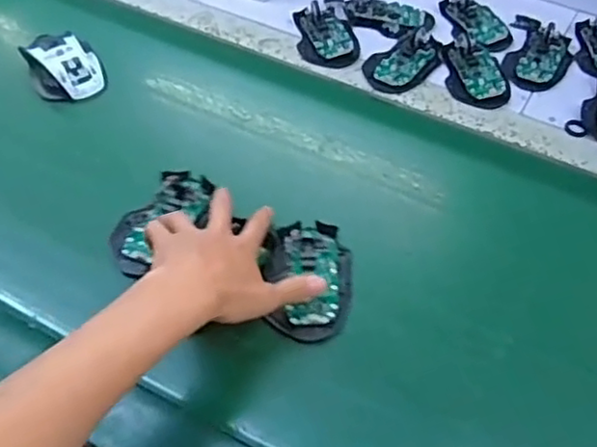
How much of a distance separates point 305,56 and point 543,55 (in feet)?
0.947

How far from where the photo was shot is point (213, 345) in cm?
54.2

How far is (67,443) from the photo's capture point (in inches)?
15.02

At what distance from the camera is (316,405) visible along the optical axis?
0.509 metres

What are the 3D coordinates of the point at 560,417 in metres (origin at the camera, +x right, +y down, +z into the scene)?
(0.207, 0.153, 0.487)

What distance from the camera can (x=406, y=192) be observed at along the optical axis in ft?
2.081

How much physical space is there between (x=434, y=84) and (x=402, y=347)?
1.133 ft

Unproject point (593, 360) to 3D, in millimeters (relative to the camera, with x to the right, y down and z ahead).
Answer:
(245, 114, 507)

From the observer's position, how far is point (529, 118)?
2.262 ft

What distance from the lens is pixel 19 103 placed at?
0.751m

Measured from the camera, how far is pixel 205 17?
0.838 meters

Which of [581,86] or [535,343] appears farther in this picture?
[581,86]

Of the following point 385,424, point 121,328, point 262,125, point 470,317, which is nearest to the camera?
point 121,328

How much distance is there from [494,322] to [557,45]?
401 millimetres

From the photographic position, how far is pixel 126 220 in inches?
24.91

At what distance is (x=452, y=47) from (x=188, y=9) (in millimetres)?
345

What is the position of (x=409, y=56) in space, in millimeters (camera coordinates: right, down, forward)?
(136, -202, 758)

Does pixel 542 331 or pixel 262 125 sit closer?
pixel 542 331

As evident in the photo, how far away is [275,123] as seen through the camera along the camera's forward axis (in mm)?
709

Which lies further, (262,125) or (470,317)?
(262,125)

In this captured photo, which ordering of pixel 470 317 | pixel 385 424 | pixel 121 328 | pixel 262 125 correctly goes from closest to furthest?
pixel 121 328 < pixel 385 424 < pixel 470 317 < pixel 262 125

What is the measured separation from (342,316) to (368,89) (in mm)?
305

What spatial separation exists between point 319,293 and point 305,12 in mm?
424
